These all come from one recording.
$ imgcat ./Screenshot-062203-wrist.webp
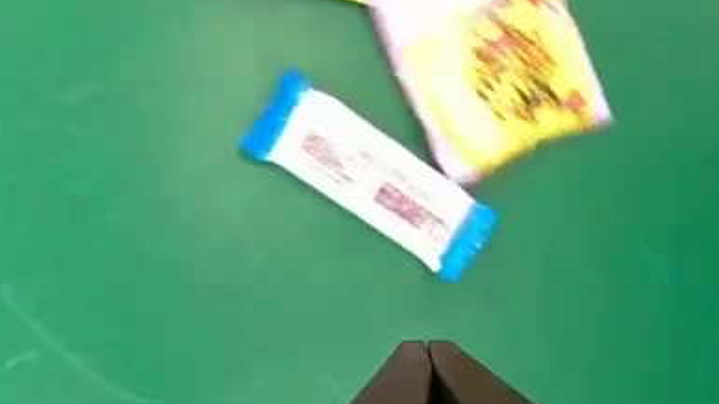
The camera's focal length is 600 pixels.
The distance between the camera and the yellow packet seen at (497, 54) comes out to 23.2 cm.
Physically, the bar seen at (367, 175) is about 9.5 cm in length.
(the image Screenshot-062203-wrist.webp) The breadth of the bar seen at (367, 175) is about 3.1 cm.
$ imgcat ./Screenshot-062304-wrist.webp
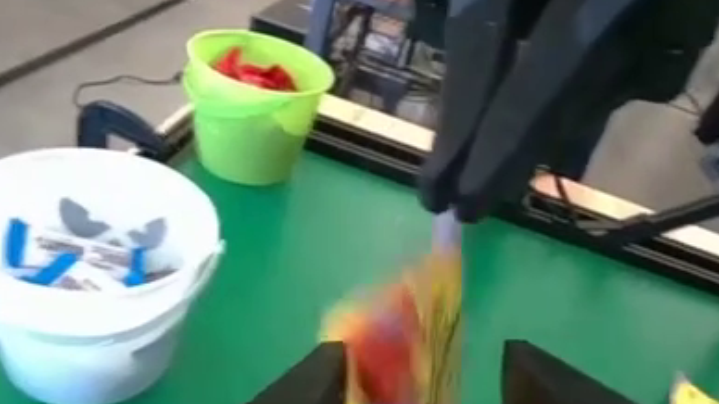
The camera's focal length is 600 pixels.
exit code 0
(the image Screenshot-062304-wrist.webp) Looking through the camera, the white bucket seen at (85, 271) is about 39.3 cm away.
